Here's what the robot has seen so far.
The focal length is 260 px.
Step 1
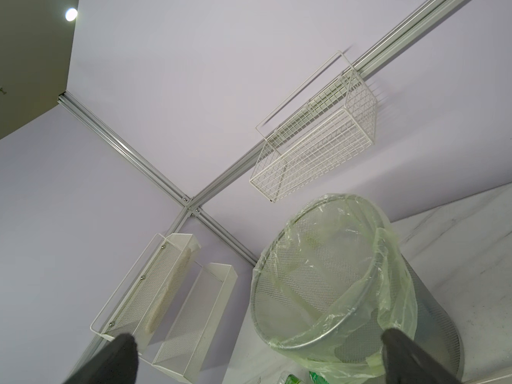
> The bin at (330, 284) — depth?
56.2 centimetres
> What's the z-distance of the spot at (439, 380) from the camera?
6.6 centimetres
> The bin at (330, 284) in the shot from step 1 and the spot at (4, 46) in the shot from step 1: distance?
285.0 centimetres
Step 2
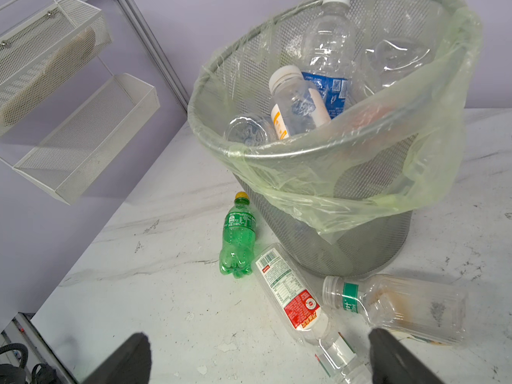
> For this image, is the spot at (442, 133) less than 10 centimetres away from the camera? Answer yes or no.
no
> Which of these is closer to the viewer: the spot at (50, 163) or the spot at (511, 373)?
the spot at (511, 373)
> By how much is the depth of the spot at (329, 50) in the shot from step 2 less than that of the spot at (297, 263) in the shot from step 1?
20.8 centimetres
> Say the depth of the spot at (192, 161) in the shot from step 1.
87.0 centimetres
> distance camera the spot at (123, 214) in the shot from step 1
87.7 centimetres
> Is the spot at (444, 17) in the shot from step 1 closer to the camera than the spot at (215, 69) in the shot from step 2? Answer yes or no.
no
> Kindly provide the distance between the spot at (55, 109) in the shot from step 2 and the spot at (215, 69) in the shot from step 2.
50.5 centimetres
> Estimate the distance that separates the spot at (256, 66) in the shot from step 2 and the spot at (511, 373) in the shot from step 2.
45.1 centimetres
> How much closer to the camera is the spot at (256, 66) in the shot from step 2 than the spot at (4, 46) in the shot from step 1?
165.0 centimetres
